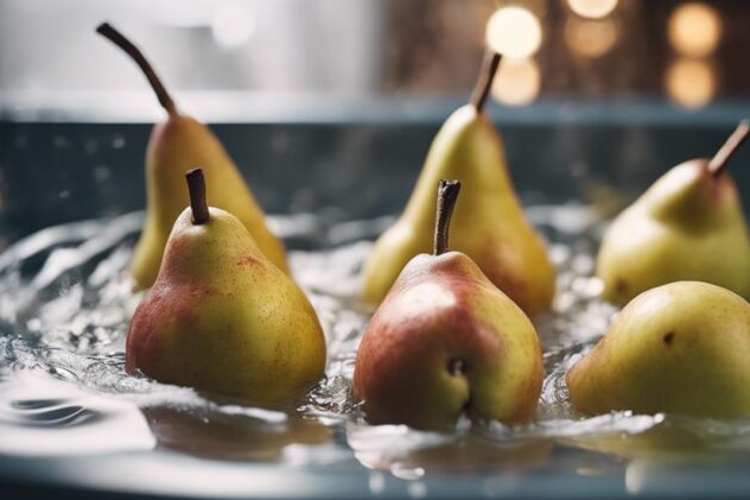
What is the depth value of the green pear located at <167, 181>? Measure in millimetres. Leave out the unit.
632

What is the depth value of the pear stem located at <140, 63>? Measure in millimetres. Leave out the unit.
616

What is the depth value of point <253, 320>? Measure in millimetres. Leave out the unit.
523

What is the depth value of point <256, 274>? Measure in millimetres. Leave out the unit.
537

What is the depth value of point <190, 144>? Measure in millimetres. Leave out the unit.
634

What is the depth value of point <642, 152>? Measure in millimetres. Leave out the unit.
805

